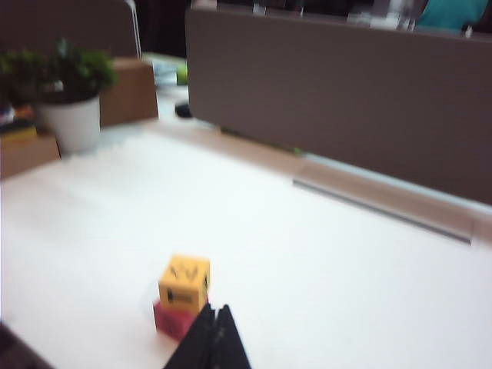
The estimated width of the yellow block located at (185, 280) is 0.059 metres.
Along the camera's viewing axis, the yellow block located at (185, 280) is 0.411 metres out.
